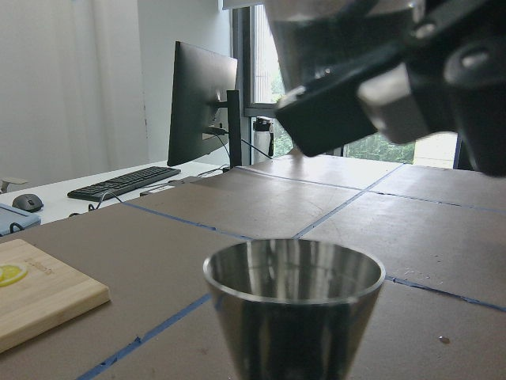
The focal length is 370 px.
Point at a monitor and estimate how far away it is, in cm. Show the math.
Pixel: (204, 115)
Edge pixels: (204, 154), (205, 49)
Span in pixels = sqrt((205 - 204)^2 + (154 - 49)^2) = 105 px
Real span ≈ 31.1 cm
Distance = focal length * real span / span in pixels = 370 * 31.1 / 105 = 109.6 cm
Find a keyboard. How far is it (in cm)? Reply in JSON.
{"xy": [127, 182], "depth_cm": 129.4}
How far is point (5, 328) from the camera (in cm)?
34.8
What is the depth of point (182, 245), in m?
0.576
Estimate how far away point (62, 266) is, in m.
0.470
